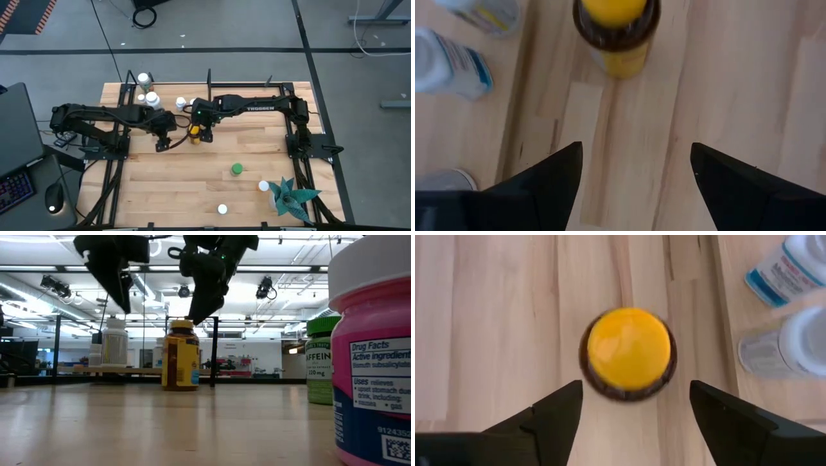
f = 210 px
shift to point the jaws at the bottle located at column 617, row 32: 0.01 m to the left; 0.06 m up
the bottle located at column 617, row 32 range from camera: 0.15 m
